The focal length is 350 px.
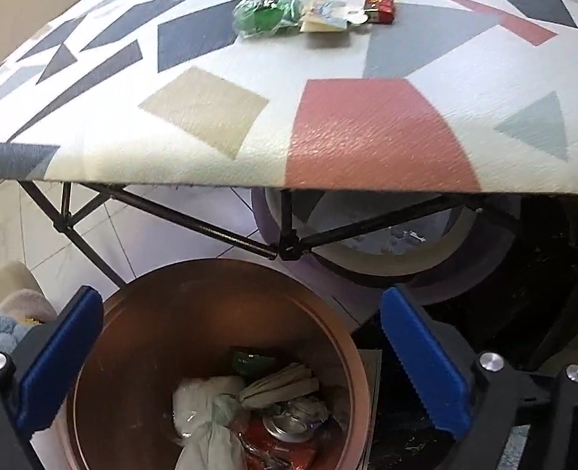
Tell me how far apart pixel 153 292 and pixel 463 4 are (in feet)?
1.259

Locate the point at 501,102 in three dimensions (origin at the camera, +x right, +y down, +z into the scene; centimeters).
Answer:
(11.2, -6.3, 14.6)

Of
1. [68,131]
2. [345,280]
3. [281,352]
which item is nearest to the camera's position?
[68,131]

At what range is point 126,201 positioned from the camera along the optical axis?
14.16 inches

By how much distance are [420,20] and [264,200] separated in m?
0.368

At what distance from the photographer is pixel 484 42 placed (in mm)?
182

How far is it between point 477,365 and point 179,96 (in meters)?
0.199

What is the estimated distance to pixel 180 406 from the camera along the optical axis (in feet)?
1.247

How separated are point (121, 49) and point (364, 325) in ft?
1.774

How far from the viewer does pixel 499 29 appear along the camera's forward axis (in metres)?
0.191

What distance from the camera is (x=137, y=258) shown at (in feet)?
2.442

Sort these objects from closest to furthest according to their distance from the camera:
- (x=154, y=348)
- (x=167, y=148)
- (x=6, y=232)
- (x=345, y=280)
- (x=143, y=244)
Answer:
1. (x=167, y=148)
2. (x=154, y=348)
3. (x=345, y=280)
4. (x=143, y=244)
5. (x=6, y=232)

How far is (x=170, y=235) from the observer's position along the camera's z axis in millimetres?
775

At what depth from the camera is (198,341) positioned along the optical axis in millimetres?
403

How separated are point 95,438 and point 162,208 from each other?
26.5cm

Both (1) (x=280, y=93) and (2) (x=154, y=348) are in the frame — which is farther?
(2) (x=154, y=348)

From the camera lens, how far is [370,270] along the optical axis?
1.408 feet

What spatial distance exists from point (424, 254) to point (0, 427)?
447 millimetres

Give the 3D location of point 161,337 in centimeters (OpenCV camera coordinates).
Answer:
(-13.7, 11.7, 35.8)

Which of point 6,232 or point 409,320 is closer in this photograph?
point 409,320

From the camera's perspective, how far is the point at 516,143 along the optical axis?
132mm

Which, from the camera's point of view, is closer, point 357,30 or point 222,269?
point 357,30

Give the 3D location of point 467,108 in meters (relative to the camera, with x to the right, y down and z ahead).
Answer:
(0.089, -0.058, 0.147)
